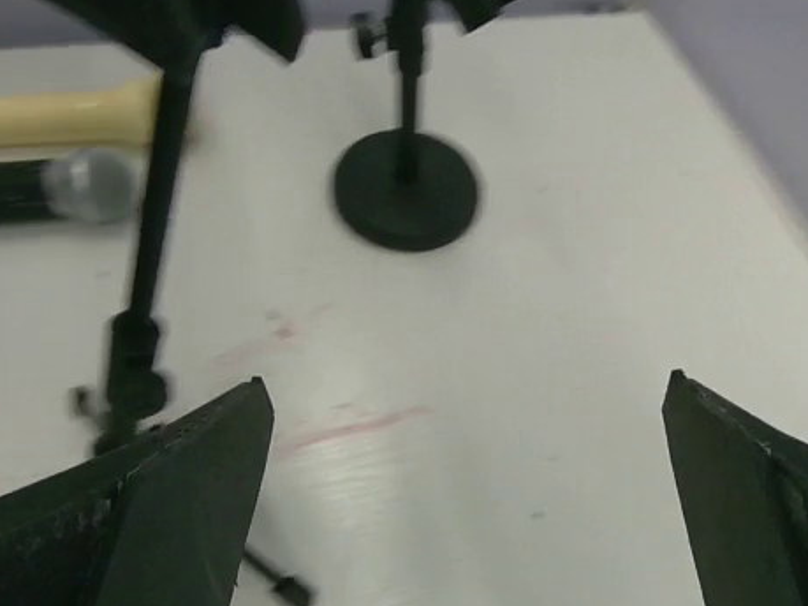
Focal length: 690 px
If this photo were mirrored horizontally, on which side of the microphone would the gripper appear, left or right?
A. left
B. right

A. left

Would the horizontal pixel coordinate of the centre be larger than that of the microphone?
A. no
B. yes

B. yes

